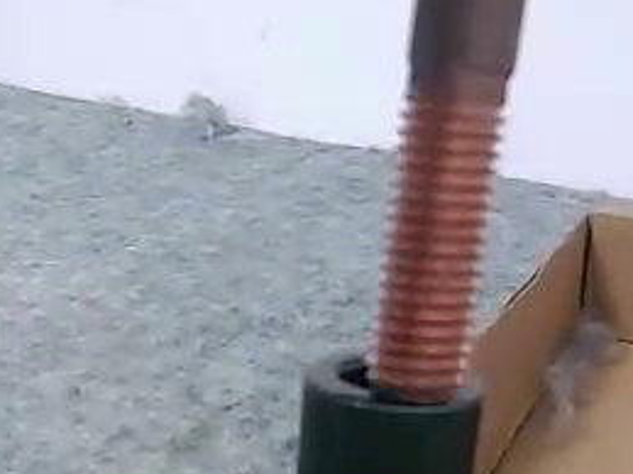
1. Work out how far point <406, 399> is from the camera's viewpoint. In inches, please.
about 4.3 inches
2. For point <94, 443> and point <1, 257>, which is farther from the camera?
point <1, 257>
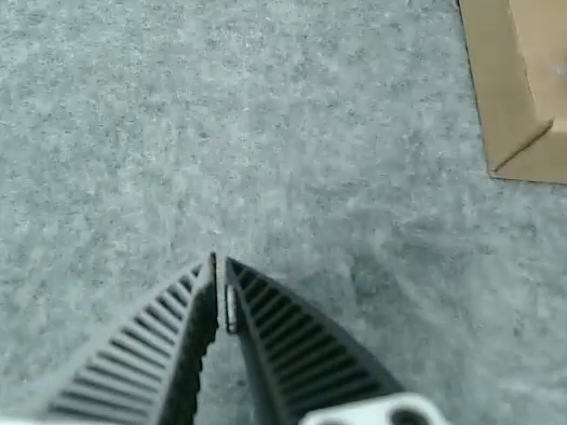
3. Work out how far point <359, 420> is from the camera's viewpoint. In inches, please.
about 2.9 inches
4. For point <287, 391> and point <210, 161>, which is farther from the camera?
point <210, 161>
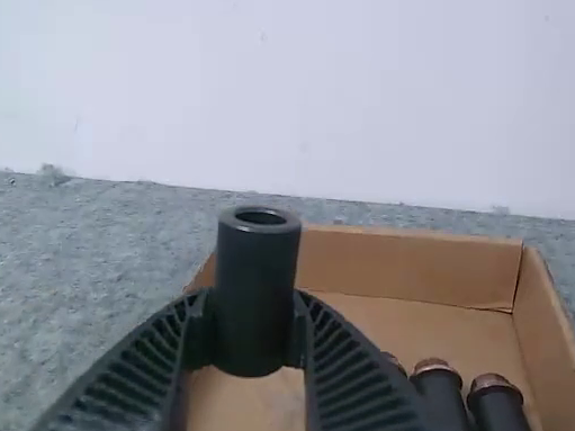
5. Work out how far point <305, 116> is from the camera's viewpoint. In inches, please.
about 15.6 inches
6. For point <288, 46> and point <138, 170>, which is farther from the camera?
point <138, 170>
